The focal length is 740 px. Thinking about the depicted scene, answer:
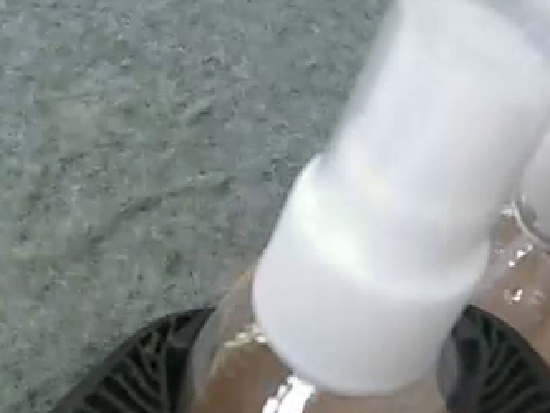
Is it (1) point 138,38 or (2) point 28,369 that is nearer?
(2) point 28,369

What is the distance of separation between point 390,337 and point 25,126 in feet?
0.71

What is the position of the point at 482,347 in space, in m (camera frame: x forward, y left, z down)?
(0.109, -0.031, 0.021)

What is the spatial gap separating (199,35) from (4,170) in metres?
0.09

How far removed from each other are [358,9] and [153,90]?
0.308ft

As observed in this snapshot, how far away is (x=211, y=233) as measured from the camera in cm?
24.1

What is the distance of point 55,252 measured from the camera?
23.6cm

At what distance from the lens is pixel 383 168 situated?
0.07m

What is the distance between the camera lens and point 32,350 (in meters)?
0.22

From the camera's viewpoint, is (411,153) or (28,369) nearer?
(411,153)

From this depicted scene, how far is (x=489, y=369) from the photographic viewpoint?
105 millimetres

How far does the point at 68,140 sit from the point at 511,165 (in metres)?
0.22

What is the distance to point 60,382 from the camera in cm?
21.2

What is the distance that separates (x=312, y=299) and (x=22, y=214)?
0.19 metres

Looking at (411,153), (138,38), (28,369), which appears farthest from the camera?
(138,38)

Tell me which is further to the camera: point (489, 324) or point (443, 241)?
point (489, 324)

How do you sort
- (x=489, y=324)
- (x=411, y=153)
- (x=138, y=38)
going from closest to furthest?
(x=411, y=153) < (x=489, y=324) < (x=138, y=38)

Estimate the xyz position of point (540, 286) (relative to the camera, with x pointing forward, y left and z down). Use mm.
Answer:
(117, -43, 13)

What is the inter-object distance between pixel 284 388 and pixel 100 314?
0.14m

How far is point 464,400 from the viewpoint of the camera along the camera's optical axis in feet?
0.33

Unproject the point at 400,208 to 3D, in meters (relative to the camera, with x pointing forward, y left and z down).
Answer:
(0.067, -0.011, 0.000)

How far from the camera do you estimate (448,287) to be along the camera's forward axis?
72mm

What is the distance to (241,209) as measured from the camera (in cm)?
24.6
